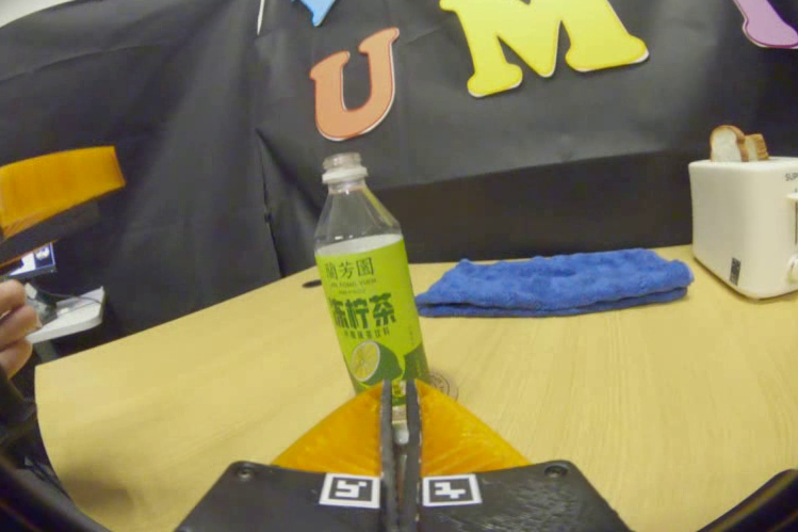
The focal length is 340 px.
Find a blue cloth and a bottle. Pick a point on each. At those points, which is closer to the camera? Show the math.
Blue cloth: at (567, 285), depth ~ 37.6 cm
Bottle: at (359, 239), depth ~ 18.6 cm
Compare the depths: 18.6 < 37.6
Closer to the camera: bottle
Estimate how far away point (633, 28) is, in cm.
36.5
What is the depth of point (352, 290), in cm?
18.4
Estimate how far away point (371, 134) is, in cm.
76.5
